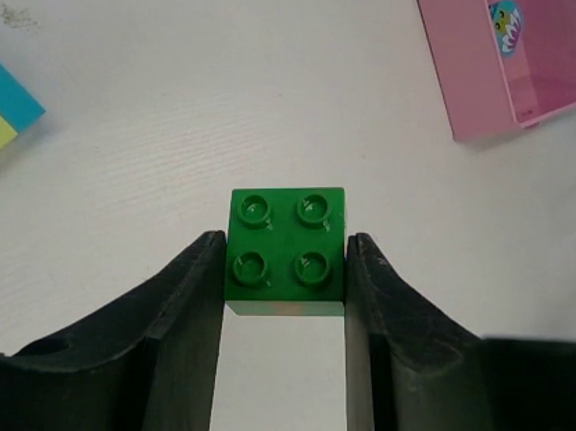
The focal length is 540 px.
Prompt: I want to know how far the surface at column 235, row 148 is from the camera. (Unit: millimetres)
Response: approximately 387 millimetres

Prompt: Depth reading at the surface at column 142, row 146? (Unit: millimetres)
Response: approximately 353 millimetres

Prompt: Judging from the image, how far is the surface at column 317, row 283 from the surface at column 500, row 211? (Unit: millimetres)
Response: approximately 452 millimetres

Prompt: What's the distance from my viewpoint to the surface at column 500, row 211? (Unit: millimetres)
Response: approximately 538 millimetres

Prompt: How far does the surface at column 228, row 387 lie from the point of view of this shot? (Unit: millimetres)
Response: approximately 378 millimetres

